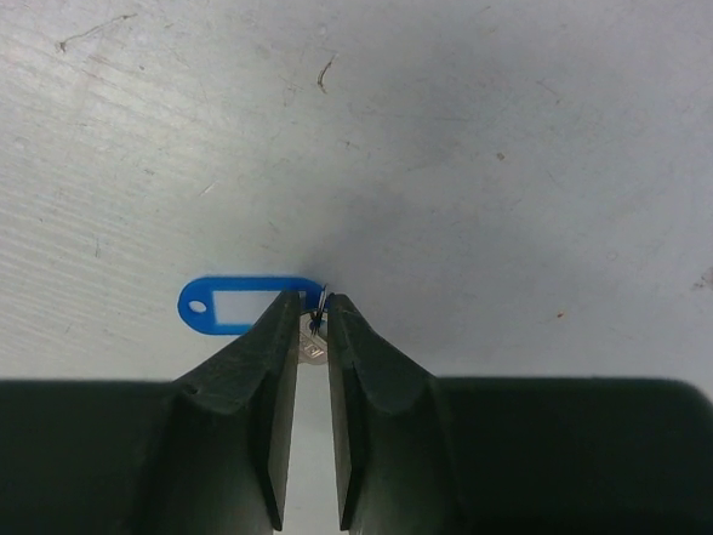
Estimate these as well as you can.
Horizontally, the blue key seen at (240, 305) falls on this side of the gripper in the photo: left
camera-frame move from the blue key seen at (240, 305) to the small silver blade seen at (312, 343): 23 millimeters to the right, 14 millimeters down and 6 millimeters forward
